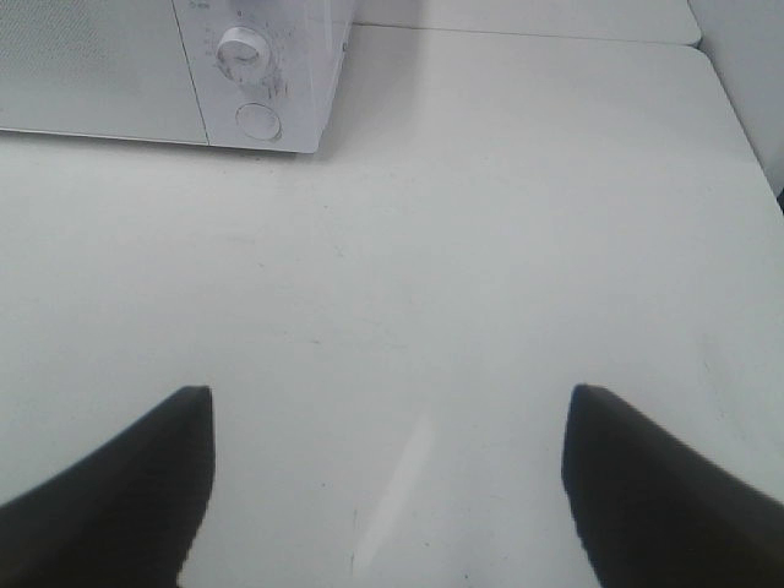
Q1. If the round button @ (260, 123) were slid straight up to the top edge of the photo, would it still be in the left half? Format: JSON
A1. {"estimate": "yes"}

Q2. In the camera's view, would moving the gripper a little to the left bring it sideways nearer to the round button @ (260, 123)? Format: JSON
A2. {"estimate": "yes"}

